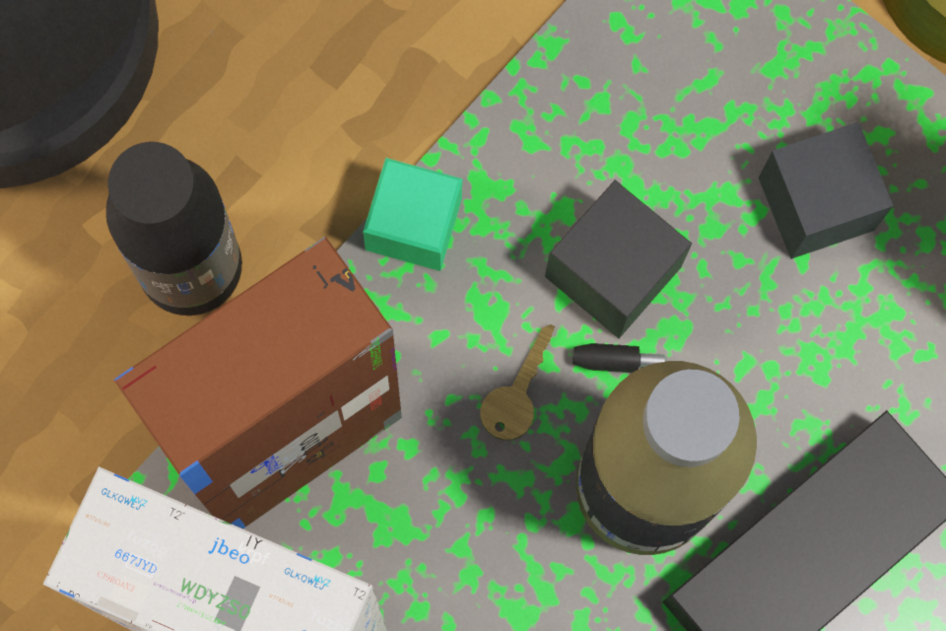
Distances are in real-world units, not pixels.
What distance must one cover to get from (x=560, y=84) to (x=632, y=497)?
21.9 cm

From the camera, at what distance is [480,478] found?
2.679 ft

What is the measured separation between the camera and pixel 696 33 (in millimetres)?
860

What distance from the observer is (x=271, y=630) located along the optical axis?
2.046 ft

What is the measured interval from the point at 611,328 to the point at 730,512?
8.7 cm

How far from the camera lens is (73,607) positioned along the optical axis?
0.805 meters

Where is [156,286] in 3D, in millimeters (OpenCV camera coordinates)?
(-121, -11, 788)

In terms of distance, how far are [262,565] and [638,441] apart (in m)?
0.137

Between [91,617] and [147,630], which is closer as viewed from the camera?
[147,630]

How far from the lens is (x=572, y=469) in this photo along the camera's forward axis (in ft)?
2.684

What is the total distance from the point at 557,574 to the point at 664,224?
0.470 feet

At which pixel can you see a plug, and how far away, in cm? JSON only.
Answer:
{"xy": [613, 357], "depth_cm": 81.7}

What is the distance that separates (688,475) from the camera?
684mm

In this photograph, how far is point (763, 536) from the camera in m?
0.785

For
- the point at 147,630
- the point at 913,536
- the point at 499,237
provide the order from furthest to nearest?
the point at 499,237 → the point at 913,536 → the point at 147,630

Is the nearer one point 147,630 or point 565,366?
point 147,630

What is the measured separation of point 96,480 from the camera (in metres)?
0.633

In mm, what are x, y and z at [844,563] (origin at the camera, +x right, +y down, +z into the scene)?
(141, 94, 783)
